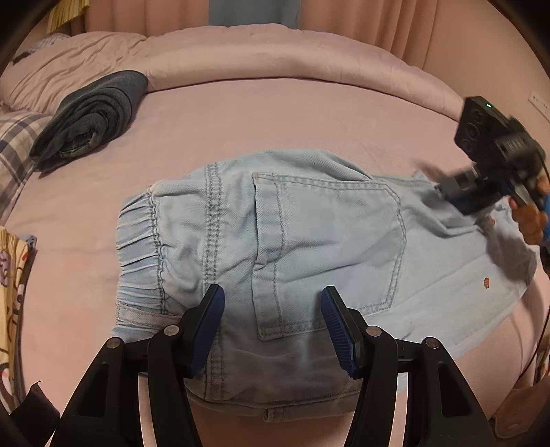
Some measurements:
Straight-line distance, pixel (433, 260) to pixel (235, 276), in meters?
approximately 0.176 m
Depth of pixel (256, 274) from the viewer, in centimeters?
approximately 12.7 cm
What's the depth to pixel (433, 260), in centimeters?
approximately 16.3 cm
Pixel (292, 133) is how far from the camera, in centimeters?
approximately 25.8 cm
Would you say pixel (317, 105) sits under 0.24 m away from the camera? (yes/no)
no
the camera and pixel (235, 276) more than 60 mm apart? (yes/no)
yes
